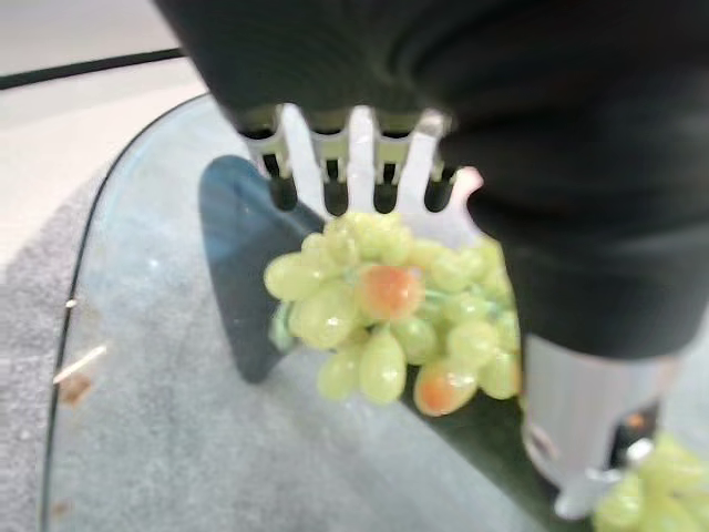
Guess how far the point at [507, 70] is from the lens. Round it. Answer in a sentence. Relative to the camera, the point at [507, 70] sits at a depth of 4 centimetres.
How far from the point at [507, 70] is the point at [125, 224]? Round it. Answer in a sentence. The point at [125, 224] and the point at [507, 70] are 28 centimetres apart.
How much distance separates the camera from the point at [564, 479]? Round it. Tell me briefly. The depth at the point at [564, 479] is 6 centimetres.
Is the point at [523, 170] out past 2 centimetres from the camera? yes
